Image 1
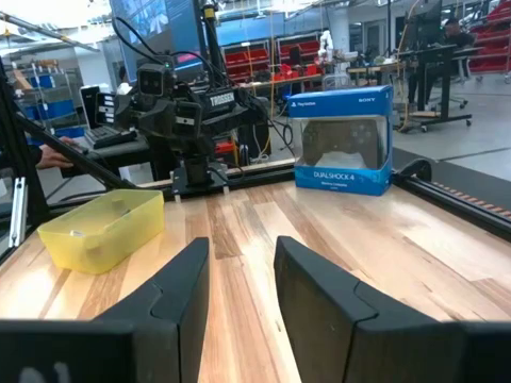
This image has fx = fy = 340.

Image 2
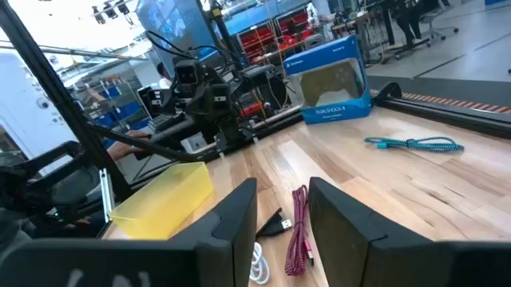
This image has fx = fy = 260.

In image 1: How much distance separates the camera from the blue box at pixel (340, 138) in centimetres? 62.9
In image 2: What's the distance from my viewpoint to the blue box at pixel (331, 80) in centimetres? 62.0
